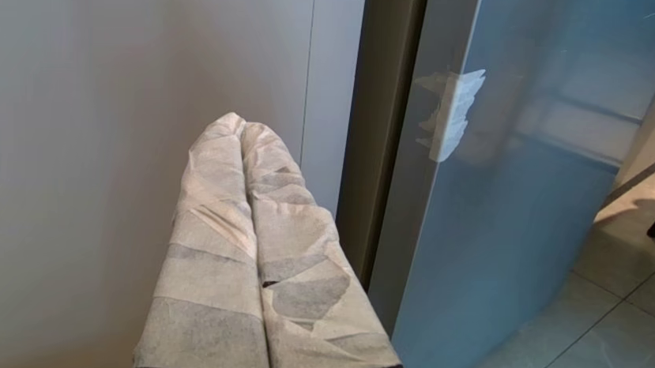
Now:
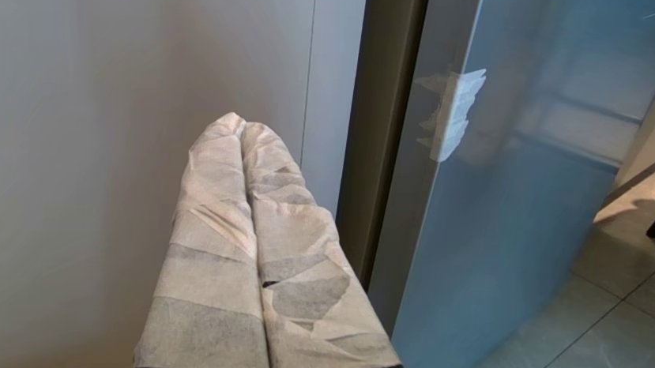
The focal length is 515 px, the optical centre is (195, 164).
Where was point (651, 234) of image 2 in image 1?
[652, 233]
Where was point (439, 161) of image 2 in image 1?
[439, 161]
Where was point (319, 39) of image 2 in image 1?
[318, 40]
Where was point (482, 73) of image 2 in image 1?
[481, 73]
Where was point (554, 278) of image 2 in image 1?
[554, 278]
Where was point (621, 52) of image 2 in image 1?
[621, 52]
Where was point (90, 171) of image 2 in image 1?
[89, 172]
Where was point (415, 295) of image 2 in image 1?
[416, 296]
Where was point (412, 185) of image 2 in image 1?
[412, 186]
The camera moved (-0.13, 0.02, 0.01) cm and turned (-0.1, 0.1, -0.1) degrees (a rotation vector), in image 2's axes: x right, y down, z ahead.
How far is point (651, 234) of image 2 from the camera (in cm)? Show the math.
Same point in image 1: (652, 233)
Lens distortion: too large to triangulate
Estimated depth: about 127.6 cm
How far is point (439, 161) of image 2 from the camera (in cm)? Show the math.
Same point in image 1: (439, 161)
Lens distortion: small
Corrected for the turn = (439, 161) rotated by (0.1, -0.1, 0.1) degrees = (438, 161)
Disparity in x = 438 - 439 = -1 px, too small to triangulate
Estimated depth: about 52.1 cm
